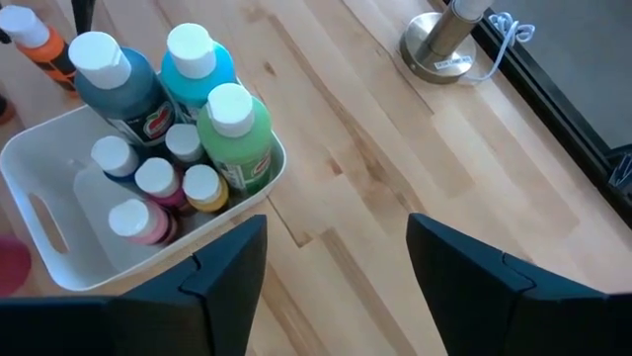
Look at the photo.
### What do the fingertips have to move, sideways, up/down and forward/back, to reach the blue bottle at (x=198, y=67)?
8.5 centimeters left, then 4.8 centimeters up, then 12.0 centimeters forward

### What do the fingertips have to move, sideways, up/down and forward/back, to reach the white cap at (x=97, y=57)?
13.9 centimeters left, then 5.4 centimeters up, then 10.4 centimeters forward

### What do the fingertips have to move, sideways, up/down and forward/back, to reach the orange bottle at (x=38, y=40)?
24.7 centimeters left, then 6.8 centimeters up, then 19.8 centimeters forward

### What's the straight-line gap from fingertip to the white tray at (x=53, y=176)?
31.1 centimeters

